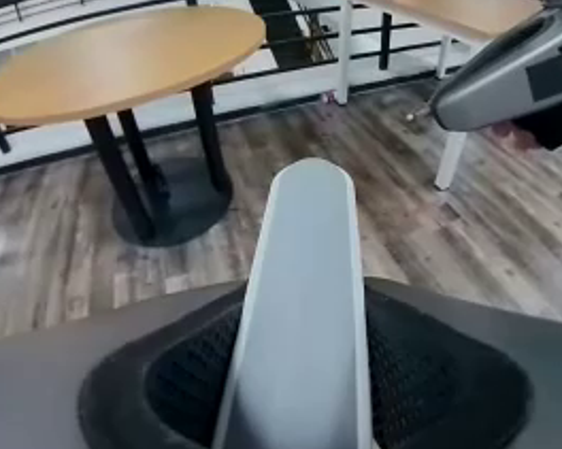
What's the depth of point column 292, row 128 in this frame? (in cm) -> 179.1 centimetres
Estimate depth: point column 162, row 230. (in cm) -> 135.2 centimetres
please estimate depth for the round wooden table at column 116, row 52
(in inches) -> 33.1 inches
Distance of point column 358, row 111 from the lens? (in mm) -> 1884 millimetres
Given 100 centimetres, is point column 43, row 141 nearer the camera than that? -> nope
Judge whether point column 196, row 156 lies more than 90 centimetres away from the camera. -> yep
